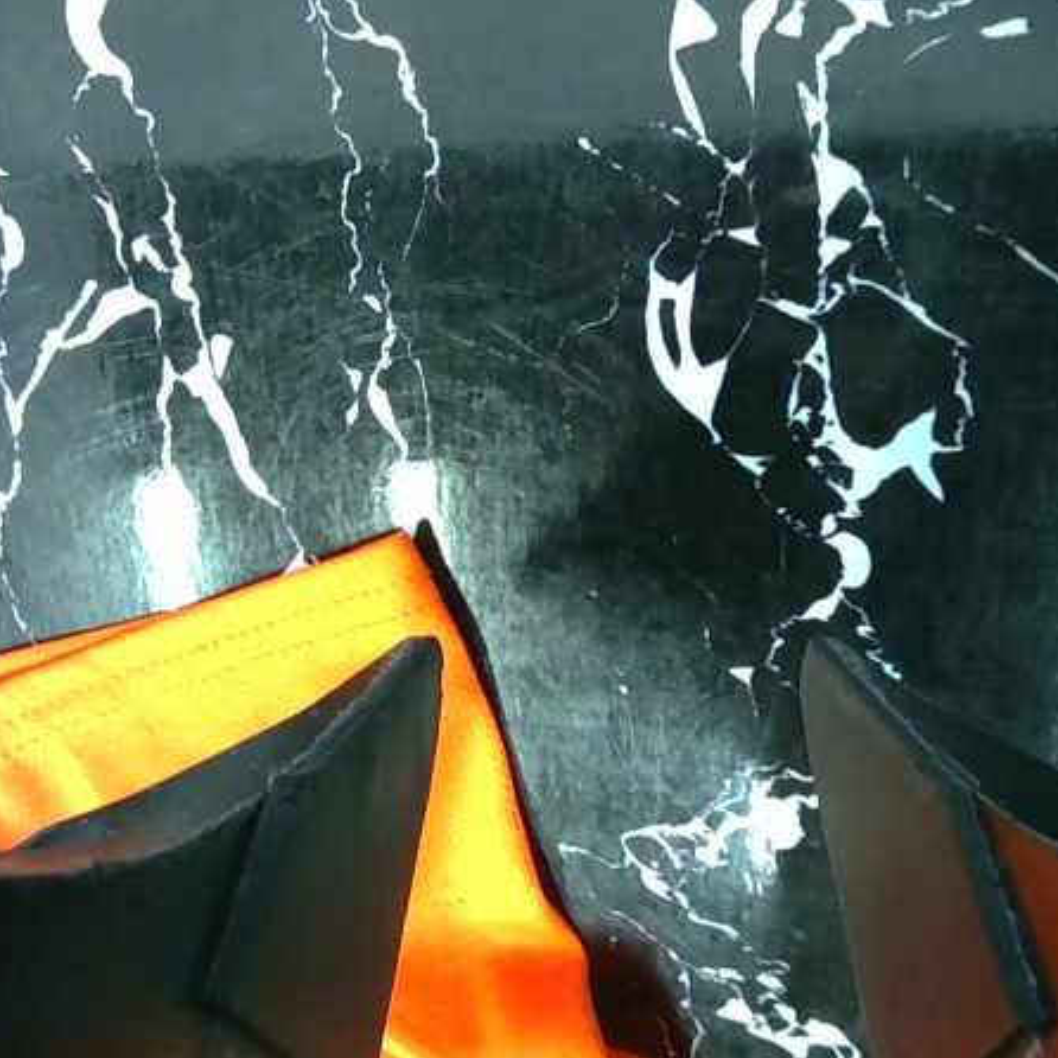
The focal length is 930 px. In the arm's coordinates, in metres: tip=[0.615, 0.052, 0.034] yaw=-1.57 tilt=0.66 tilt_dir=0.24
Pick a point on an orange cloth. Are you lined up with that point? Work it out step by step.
Orange cloth: at (10, 746)
Where the gripper would land if lowered straight down: (638, 619)
Offset right in the picture ≈ -0.134 m
Offset up in the picture ≈ -0.033 m
Picture right, in the arm's axes = (cos(yaw), sin(yaw)) = (cos(-1.57), sin(-1.57)) = (0.001, -1.000)
Picture up, in the arm's axes = (-sin(yaw), cos(yaw)) = (1.000, 0.001)
Move = offset right * picture right + offset up * picture up = -0.134 * (0.001, -1.000) + (-0.033) * (1.000, 0.001) = (-0.033, 0.134) m
Goal = tip + move = (0.615, 0.052) + (-0.033, 0.134) = (0.582, 0.186) m
Distance to move = sqrt((-0.033)^2 + 0.134^2) = 0.138 m
Lined up (within 0.02 m)? 0.138 >= 0.02, so no
